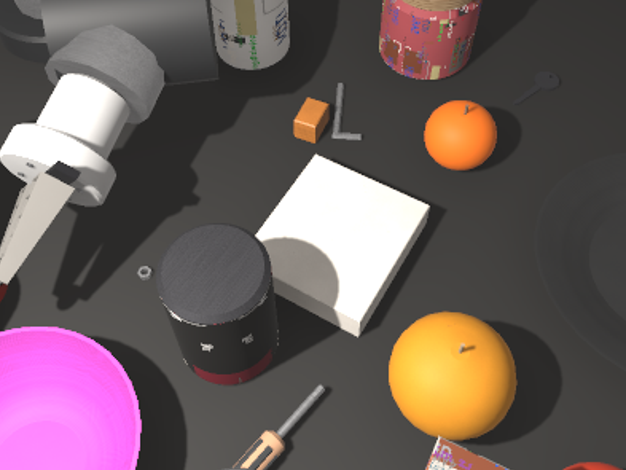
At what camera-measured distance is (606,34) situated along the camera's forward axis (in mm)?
732

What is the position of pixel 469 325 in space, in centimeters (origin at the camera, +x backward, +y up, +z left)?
(-48.5, -5.9, -10.2)

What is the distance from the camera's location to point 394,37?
2.195ft

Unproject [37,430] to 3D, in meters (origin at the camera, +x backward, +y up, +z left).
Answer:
(-0.520, -0.138, 0.194)

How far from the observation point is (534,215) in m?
0.617

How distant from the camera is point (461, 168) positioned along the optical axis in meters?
0.620

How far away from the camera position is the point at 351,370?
1.792 ft

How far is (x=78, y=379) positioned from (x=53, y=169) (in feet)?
0.515

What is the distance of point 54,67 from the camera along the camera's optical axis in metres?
0.518

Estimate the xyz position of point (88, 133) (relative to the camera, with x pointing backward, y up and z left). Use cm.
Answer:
(-50.1, 7.1, 15.6)

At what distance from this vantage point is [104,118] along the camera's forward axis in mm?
509

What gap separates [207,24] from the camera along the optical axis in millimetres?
514

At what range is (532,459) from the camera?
20.16 inches
